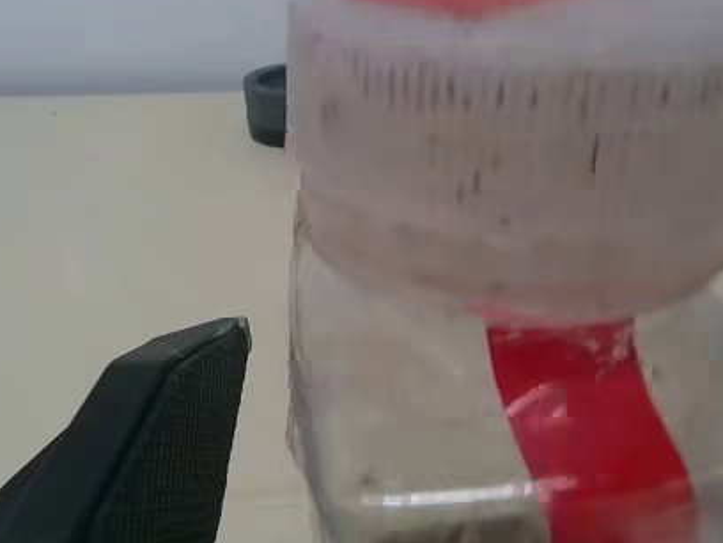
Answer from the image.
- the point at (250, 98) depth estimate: 41.2 centimeters
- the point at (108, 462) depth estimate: 6.5 centimeters
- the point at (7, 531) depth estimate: 6.1 centimeters
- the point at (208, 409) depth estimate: 8.7 centimeters
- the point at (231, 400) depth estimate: 9.6 centimeters
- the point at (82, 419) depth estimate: 7.1 centimeters
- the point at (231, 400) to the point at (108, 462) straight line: 3.1 centimeters
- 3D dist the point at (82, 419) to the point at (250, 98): 36.1 centimeters
